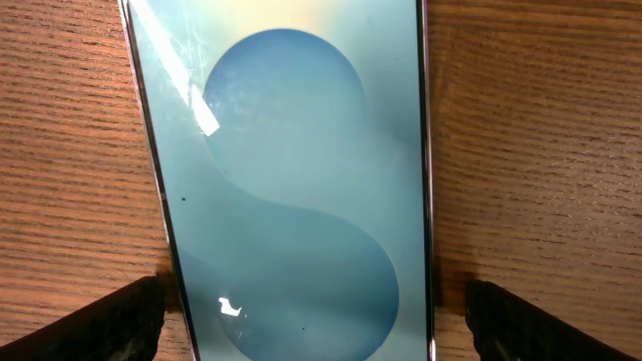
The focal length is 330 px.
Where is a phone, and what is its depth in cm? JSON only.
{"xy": [282, 80], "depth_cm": 8.3}
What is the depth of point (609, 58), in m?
0.084
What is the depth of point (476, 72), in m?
0.085
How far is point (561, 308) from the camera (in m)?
0.099
